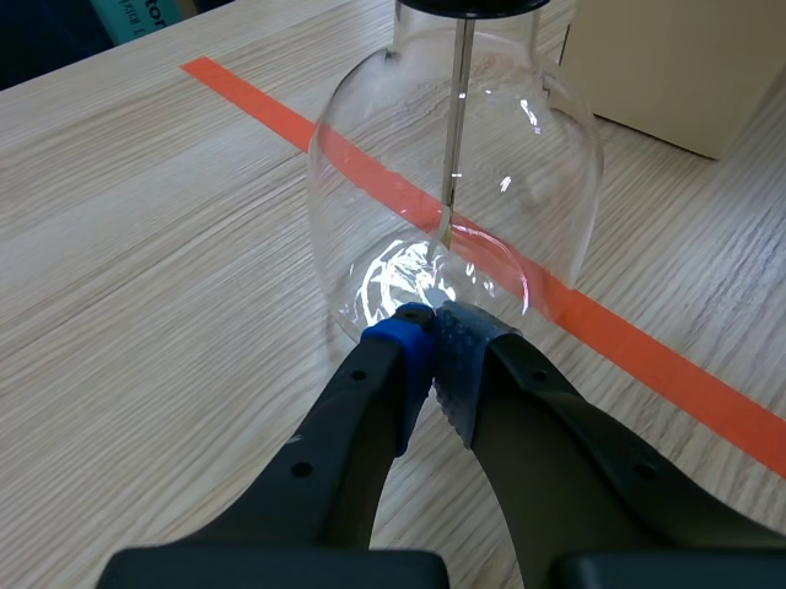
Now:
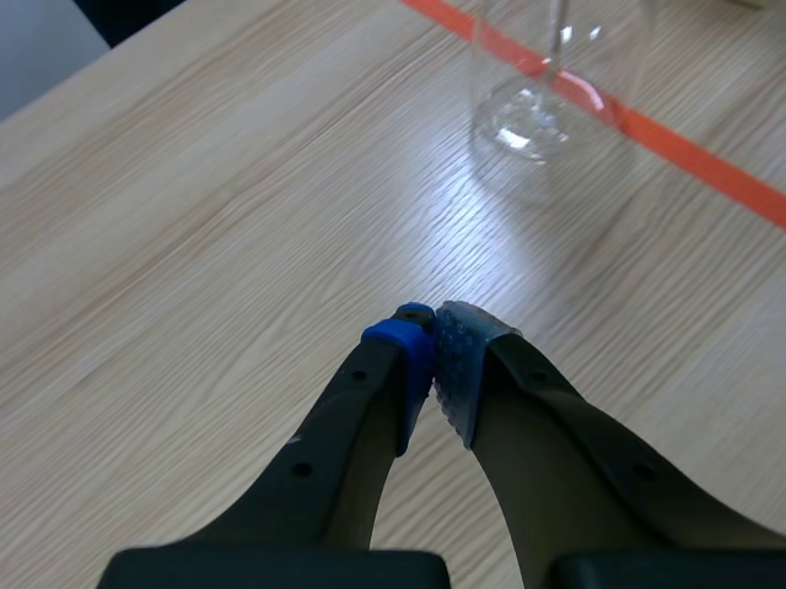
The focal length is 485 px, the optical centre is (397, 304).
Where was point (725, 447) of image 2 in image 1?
out of view
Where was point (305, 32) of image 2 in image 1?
[119, 155]
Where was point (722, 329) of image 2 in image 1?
out of view
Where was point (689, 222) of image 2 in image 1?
hidden
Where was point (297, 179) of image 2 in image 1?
[28, 385]
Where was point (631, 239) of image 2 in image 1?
hidden
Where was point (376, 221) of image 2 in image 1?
[140, 476]
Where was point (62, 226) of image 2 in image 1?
out of view
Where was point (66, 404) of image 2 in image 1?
out of view
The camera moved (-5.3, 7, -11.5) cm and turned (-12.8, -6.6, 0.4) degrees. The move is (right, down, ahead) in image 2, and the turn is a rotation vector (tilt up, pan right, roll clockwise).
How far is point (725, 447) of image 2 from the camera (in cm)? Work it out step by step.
Same point in image 1: out of view, so can't triangulate
Depth by eye ≈ 21.5 cm
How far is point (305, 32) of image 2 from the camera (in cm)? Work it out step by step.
Same point in image 1: (119, 155)
Lens distortion: small
Corrected for the turn = (119, 155) rotated by (12.8, 6.6, -0.4) degrees = (165, 41)
Shift in x = 165 − 305 = -140 px
Pixels from centre = 165 − 397 = -232 px
Depth = (focal length × move right − pixels from centre × move ahead) / shift = (485 × (-5.3) − (-232) × (-11.5)) / (-140) = (-2570.5 − 2668) / (-140) = -5238.5 / (-140) = 37.4 cm
